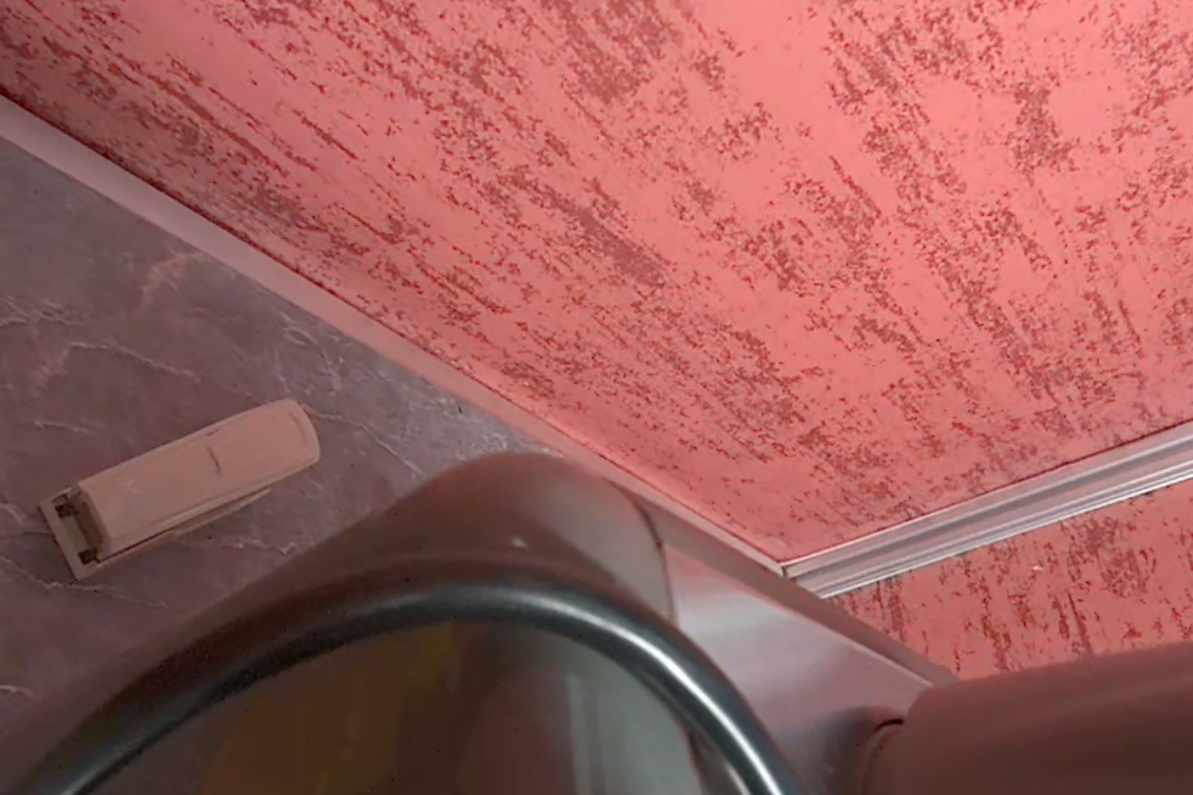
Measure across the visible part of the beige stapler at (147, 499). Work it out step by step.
True span ≈ 10.6 cm
Opposite edges: (55, 543), (311, 422)
Apparent span = √((311 - 55)² + (543 - 422)²) = 283 px
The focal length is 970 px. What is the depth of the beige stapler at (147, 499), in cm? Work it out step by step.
Depth = focal length · true span / apparent span = 970 · 10.6 / 283 = 36.3 cm
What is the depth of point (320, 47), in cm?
40.0
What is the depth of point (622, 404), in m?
0.672
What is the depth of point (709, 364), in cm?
63.6
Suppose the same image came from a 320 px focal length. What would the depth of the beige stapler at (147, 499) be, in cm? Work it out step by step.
Depth = focal length · true span / apparent span = 320 · 10.6 / 283 = 12.0 cm
